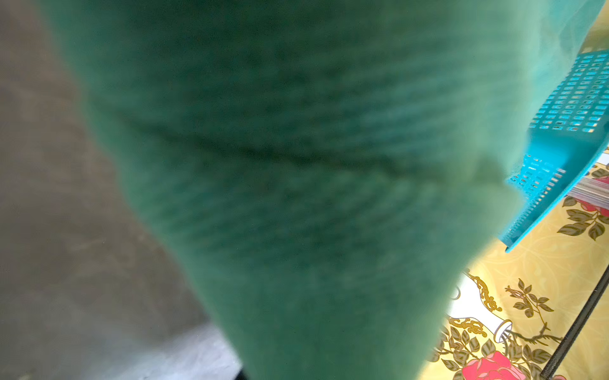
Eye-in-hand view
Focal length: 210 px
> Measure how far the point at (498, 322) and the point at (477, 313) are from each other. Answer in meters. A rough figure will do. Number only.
0.05
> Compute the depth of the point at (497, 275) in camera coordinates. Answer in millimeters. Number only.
625
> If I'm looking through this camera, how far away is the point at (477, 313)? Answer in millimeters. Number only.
625
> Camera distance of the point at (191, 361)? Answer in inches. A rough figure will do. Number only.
3
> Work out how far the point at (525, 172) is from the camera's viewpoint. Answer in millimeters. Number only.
367
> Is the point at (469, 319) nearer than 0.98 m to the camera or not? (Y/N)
Y
